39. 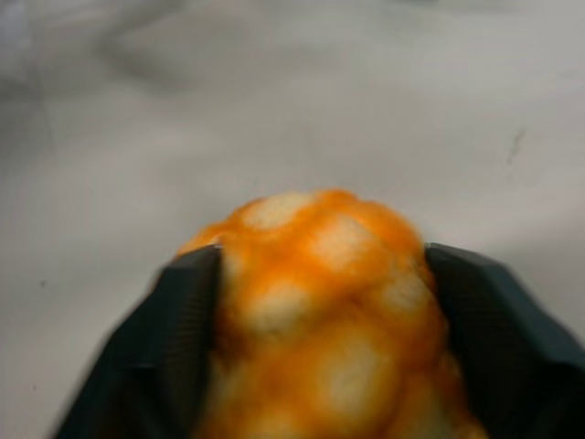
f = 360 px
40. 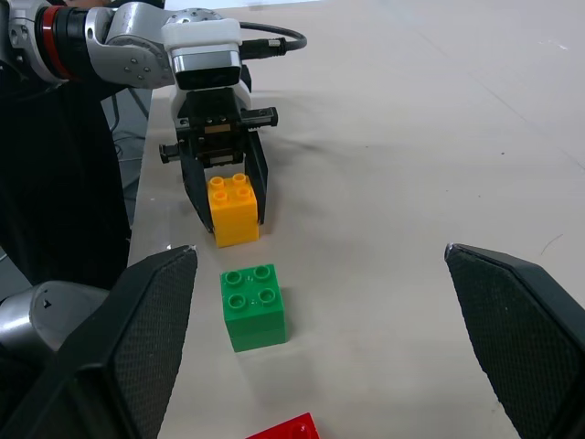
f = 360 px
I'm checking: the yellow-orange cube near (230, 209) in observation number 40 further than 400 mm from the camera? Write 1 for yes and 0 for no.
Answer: 0
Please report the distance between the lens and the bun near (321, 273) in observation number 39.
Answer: around 77 mm
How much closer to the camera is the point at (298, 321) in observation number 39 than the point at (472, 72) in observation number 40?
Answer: 364 mm
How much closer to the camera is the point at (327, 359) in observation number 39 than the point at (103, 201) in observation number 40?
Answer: 720 mm
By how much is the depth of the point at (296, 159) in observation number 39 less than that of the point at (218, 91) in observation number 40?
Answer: 121 mm
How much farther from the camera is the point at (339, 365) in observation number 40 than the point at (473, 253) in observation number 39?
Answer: 110 mm
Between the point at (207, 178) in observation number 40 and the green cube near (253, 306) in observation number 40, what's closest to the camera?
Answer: the green cube near (253, 306) in observation number 40
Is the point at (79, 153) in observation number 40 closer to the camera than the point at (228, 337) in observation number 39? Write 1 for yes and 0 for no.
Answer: 0
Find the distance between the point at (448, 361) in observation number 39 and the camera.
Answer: around 79 mm
